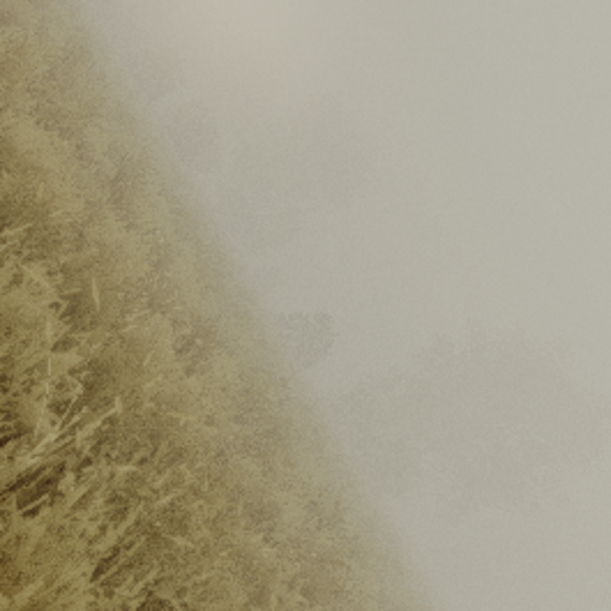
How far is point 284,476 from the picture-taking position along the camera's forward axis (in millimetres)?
6884

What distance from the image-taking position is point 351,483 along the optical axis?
55.8 feet

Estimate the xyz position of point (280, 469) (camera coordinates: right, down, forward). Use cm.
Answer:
(-25, 150, 730)

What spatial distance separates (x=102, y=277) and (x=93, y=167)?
13.9ft

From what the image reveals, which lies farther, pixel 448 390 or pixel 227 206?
pixel 227 206

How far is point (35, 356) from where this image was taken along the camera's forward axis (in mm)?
2555

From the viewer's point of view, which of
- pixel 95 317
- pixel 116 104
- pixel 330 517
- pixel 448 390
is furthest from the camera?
pixel 448 390

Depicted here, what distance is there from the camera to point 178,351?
7191mm

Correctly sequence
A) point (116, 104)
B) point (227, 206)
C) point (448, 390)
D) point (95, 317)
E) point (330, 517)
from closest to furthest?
point (95, 317) → point (330, 517) → point (116, 104) → point (448, 390) → point (227, 206)

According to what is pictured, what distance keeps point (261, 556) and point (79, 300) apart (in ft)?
5.89

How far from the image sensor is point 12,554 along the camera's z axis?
1812 millimetres

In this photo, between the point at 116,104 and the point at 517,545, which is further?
the point at 517,545

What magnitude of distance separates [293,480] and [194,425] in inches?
119

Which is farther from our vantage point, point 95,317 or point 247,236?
point 247,236
